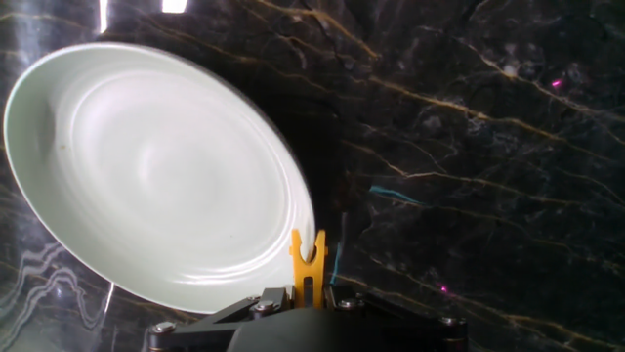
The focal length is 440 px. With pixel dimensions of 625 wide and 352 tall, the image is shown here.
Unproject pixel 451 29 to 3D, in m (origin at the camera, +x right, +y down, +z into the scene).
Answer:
(0.063, -0.066, 0.206)

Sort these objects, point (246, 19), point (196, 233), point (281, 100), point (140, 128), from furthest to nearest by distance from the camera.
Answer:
point (196, 233), point (140, 128), point (281, 100), point (246, 19)

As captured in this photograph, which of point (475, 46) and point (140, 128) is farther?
point (140, 128)

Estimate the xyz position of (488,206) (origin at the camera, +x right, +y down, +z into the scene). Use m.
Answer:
(0.099, 0.020, 0.254)

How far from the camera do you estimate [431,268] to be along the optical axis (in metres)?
0.290

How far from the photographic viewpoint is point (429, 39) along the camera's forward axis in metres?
0.210

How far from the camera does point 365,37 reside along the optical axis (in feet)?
0.711

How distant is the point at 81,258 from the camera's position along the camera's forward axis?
1.054 feet

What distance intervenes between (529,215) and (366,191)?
3.64 inches

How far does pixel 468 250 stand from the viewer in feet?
0.901

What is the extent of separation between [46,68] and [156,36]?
2.70 inches

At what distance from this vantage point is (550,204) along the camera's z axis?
9.61 inches

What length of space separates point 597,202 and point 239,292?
0.237 meters

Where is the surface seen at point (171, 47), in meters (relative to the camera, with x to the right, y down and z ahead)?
(-0.080, -0.069, 0.245)

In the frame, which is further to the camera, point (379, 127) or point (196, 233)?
point (196, 233)

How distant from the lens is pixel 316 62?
23.0 cm

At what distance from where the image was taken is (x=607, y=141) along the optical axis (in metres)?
0.217

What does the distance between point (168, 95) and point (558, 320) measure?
0.284 metres

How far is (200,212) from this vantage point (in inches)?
12.15

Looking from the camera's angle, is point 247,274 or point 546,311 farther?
point 247,274

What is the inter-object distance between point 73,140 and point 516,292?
0.306 metres

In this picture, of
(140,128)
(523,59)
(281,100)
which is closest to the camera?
(523,59)

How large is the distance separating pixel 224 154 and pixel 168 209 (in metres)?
0.073
